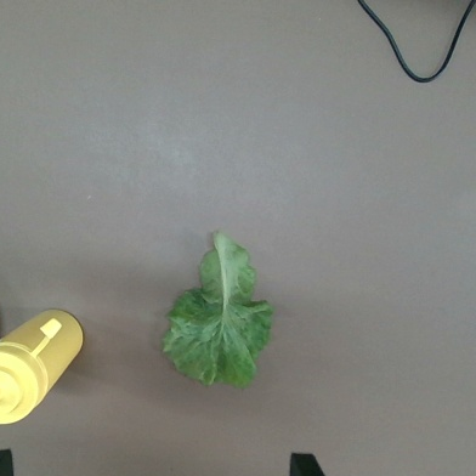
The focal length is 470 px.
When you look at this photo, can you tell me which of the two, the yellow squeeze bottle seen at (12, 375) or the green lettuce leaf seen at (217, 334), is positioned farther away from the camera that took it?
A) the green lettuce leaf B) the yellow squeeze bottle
A) the green lettuce leaf

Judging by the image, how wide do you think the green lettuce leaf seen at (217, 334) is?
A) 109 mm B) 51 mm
A) 109 mm

